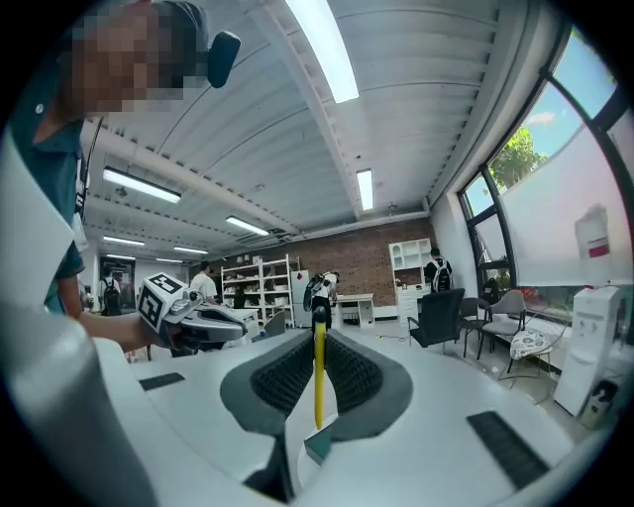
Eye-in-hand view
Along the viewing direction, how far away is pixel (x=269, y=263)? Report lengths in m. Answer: Estimated at 4.883 meters.
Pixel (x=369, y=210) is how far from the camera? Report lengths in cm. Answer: Maybe 415.2 centimeters.
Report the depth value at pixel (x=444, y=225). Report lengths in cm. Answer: Roughly 305.0 centimeters from the viewpoint.
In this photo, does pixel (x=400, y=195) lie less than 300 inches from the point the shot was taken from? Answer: yes
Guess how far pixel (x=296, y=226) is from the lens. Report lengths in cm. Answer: 491.1 centimeters, roughly.
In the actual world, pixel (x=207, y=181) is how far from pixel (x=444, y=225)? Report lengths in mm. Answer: They're about 5193 millimeters apart.
